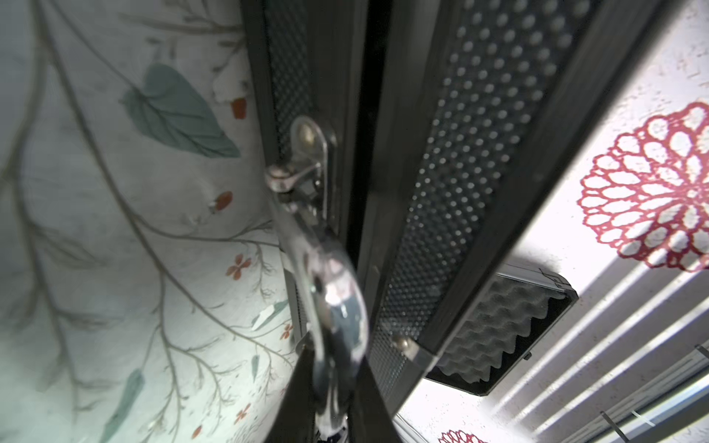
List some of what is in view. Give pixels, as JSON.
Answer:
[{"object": "silver handle", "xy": [334, 299]}]

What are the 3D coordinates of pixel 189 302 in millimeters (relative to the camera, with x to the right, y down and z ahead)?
(-56, 29, 94)

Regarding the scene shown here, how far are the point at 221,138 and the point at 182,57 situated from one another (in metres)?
0.022

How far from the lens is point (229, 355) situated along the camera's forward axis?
12.6 centimetres

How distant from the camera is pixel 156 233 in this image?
2.94 inches

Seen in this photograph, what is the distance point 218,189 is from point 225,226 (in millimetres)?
14

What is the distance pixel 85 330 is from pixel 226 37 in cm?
8.7

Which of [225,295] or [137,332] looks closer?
[137,332]

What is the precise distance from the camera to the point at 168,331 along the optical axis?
91 millimetres

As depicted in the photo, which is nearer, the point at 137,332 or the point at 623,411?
the point at 137,332

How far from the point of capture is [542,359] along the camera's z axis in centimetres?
48.2

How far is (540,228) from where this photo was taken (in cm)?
41.2

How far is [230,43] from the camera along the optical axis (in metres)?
0.071

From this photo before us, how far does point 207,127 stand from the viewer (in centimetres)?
7.5

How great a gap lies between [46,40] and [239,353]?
0.131 meters

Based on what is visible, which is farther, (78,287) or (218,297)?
(218,297)

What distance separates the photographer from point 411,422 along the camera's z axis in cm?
78.7

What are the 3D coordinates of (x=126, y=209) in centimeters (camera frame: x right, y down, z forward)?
(-5.6, -0.3, 6.6)
